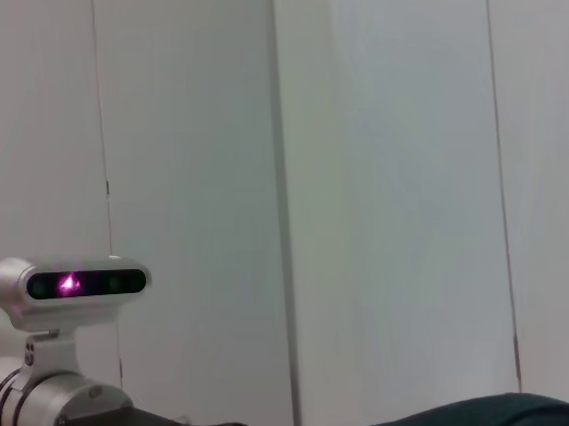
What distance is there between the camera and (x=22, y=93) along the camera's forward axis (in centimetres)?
116.1

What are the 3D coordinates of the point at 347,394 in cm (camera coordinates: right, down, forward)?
(10.1, 29.4, 105.9)

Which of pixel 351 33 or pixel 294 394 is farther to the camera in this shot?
pixel 294 394

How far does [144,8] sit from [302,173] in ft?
1.347

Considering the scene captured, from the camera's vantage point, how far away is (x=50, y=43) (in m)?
1.168

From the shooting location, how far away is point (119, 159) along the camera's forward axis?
1.208 metres

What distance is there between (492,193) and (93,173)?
772 millimetres

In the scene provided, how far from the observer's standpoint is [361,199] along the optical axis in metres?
0.943

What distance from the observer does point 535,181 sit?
1.972 feet

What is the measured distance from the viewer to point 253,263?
128.1 centimetres

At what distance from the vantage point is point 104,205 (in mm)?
1210

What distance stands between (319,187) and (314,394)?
39.7 centimetres

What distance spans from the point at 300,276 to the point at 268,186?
7.25 inches

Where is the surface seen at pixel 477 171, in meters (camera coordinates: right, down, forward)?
(0.201, -0.043, 0.681)

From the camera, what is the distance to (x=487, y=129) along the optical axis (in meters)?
0.659

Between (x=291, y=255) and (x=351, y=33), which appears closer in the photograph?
(x=351, y=33)

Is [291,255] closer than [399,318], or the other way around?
[399,318]

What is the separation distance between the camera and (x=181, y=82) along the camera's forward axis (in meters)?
1.225

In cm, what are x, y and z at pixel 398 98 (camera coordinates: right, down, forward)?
(14.2, -14.2, 81.8)

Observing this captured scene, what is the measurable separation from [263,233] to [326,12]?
45.5 cm

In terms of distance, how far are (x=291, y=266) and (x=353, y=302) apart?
11.32 inches
